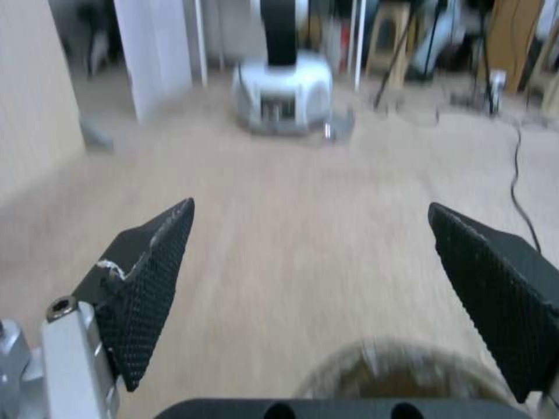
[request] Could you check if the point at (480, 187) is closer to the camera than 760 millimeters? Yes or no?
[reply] No.
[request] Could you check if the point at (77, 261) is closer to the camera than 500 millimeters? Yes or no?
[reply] No.
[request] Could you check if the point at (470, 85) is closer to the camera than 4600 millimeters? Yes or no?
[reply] Yes.
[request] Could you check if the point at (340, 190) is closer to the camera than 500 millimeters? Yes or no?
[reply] No.
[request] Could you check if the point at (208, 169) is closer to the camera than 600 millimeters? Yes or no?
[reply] No.
